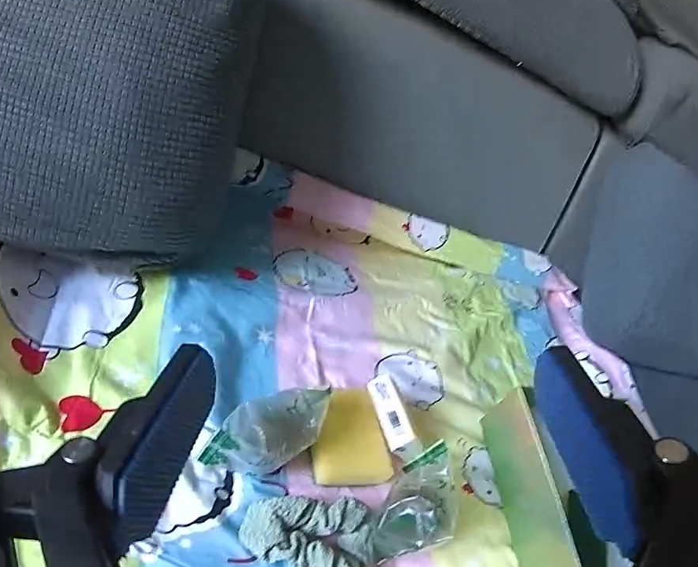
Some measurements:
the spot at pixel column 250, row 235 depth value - 60 cm
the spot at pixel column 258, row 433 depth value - 32 cm
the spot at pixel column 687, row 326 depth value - 73 cm
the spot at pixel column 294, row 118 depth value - 60 cm
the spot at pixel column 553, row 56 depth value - 59 cm
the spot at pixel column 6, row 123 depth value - 31 cm
